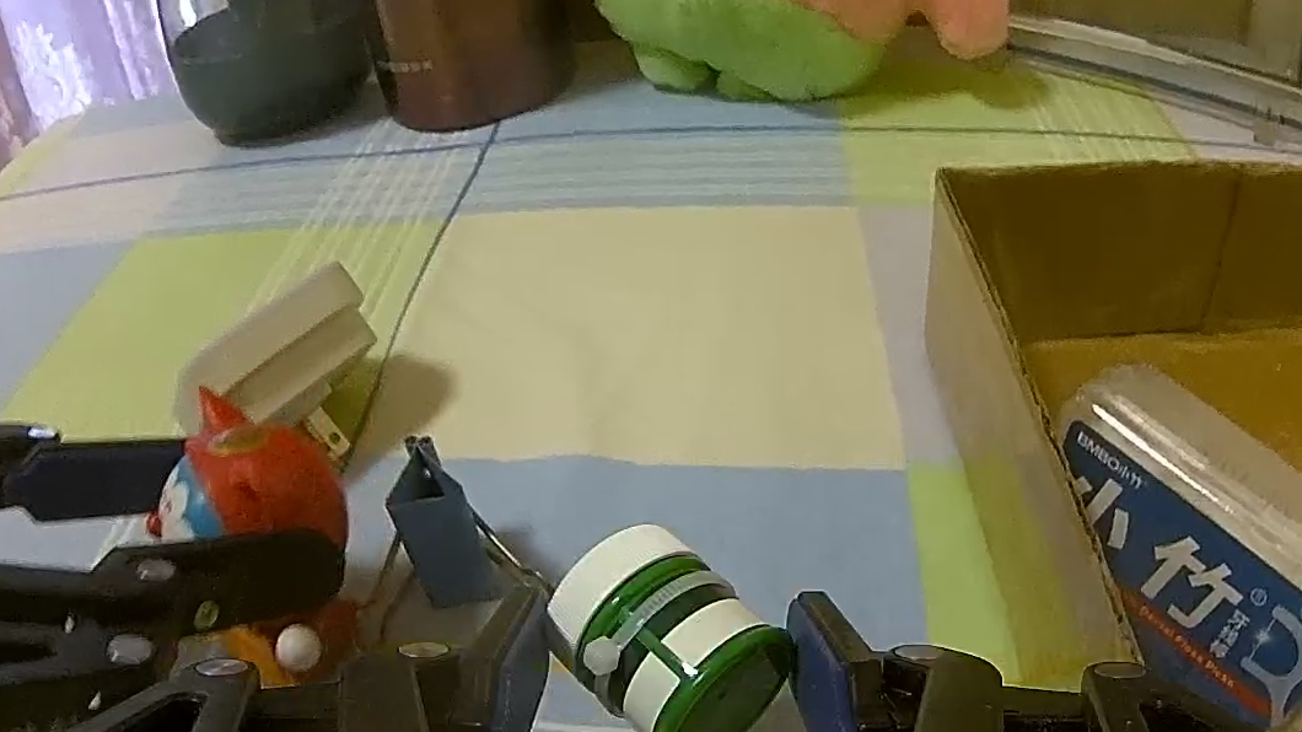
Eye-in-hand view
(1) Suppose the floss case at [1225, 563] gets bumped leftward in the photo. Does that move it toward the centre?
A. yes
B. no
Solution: A.
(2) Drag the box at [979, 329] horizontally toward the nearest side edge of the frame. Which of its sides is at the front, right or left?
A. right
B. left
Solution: A.
